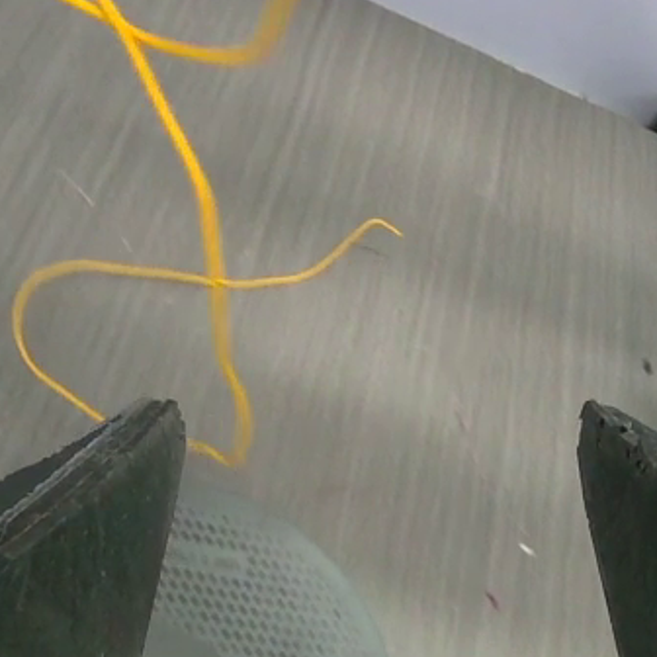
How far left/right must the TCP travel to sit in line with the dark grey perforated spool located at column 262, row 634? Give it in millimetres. 47 mm to the left
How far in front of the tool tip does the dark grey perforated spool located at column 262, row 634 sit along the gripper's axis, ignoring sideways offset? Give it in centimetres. 1.4 cm
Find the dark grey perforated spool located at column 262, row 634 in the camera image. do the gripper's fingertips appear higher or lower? higher
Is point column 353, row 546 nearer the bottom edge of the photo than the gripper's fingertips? yes
